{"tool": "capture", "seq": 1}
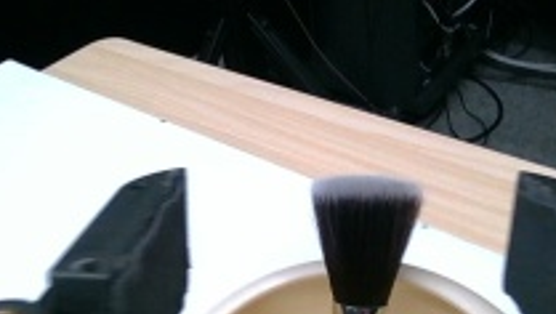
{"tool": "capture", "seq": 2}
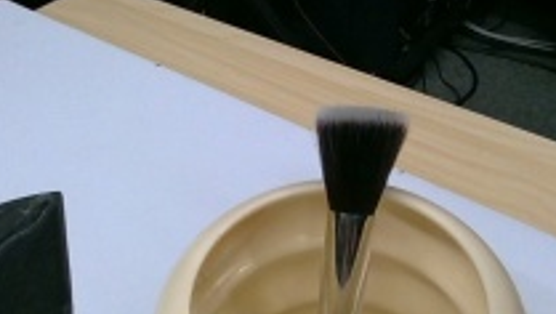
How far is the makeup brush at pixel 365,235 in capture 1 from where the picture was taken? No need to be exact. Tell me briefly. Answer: Depth: 12 cm.
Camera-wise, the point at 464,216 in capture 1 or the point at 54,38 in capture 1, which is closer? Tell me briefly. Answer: Looks like the point at 464,216 in capture 1.
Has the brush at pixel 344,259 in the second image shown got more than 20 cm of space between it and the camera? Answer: no
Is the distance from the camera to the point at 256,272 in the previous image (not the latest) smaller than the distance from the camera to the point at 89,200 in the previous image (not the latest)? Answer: yes
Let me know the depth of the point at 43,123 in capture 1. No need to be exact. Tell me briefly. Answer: Maybe 42 cm.
